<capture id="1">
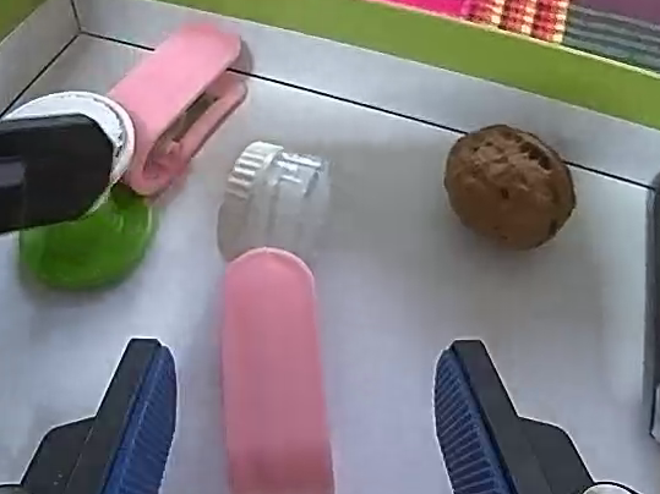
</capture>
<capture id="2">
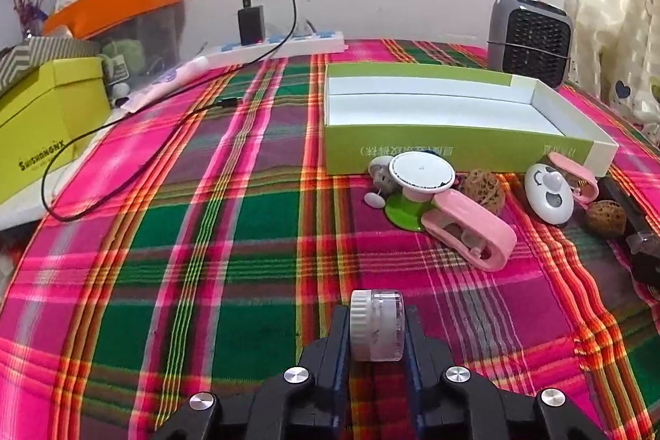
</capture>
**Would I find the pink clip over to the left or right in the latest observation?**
right

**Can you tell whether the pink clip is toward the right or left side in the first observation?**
left

